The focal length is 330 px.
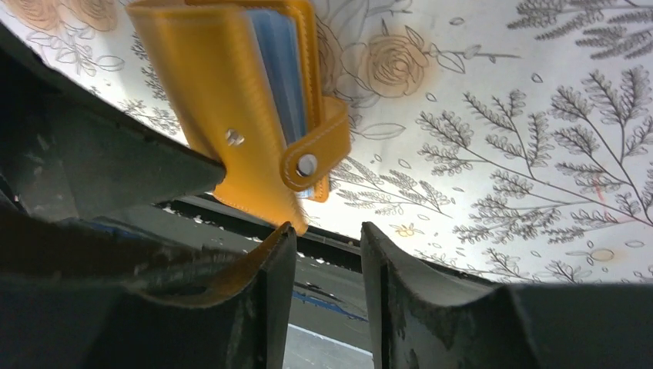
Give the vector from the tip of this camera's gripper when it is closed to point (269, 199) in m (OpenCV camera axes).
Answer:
(-0.028, -0.013, 0.011)

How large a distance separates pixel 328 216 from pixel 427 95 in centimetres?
9.9

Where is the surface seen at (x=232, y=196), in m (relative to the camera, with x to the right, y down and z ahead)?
(-0.050, 0.004, 0.171)

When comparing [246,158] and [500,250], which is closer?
[246,158]

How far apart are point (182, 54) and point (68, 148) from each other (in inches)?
2.11

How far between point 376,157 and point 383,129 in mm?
17

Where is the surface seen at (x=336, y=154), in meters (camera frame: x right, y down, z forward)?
(0.003, -0.015, 0.143)

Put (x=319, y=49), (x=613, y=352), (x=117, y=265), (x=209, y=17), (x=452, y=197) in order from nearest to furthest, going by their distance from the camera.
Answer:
(x=613, y=352) → (x=117, y=265) → (x=209, y=17) → (x=319, y=49) → (x=452, y=197)

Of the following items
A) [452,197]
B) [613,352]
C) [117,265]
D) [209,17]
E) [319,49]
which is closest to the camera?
[613,352]

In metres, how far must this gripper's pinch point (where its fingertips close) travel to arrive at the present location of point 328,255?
0.093

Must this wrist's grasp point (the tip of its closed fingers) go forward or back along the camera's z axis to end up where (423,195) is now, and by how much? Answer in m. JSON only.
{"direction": "forward", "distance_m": 0.023}

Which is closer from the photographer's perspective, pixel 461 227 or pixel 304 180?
pixel 304 180

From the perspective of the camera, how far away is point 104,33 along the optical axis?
16.7 cm

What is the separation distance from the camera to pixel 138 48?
0.166 metres

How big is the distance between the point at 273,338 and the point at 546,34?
132mm

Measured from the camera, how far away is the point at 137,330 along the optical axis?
0.037 metres

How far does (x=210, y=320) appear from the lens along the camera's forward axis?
0.163 feet

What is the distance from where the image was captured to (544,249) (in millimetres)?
170

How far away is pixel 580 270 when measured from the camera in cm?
17.3

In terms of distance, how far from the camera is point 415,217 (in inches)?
7.25

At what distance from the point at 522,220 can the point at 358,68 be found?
0.109 meters

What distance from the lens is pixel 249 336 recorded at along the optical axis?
0.071 meters

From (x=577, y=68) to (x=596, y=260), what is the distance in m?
0.104

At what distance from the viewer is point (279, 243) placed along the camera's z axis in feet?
0.382

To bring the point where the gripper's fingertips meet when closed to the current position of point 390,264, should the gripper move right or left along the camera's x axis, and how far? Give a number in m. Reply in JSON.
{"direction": "right", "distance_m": 0.018}

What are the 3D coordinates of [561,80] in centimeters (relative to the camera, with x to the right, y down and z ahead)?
(8.3, -3.9, 11.7)

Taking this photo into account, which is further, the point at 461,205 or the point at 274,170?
the point at 461,205
